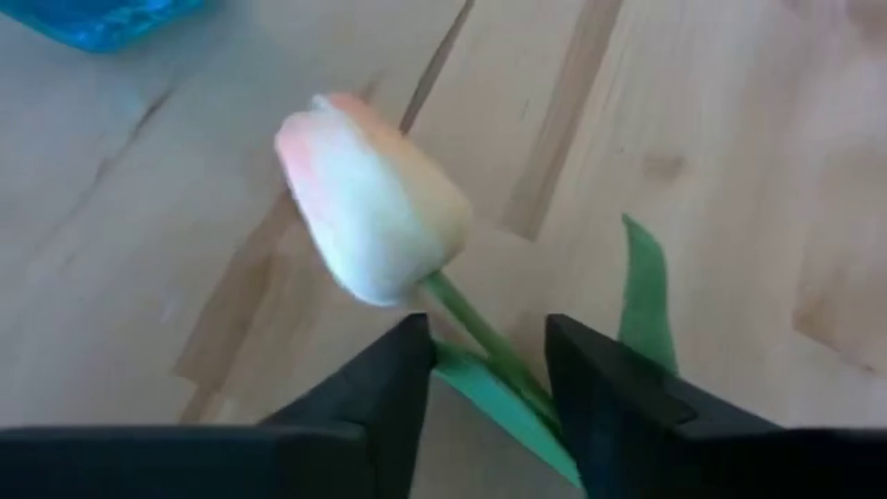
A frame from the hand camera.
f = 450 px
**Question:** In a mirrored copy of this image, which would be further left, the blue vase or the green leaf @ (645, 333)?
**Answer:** the green leaf

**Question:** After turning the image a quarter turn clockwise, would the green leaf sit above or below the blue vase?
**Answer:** below

